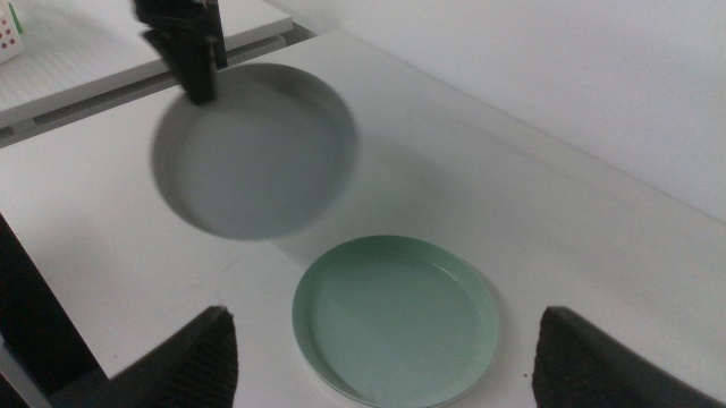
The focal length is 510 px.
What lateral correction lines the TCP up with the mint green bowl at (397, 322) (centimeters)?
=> About 2.6 centimeters to the right.
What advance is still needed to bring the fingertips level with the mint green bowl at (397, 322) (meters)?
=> 0.298 meters more.
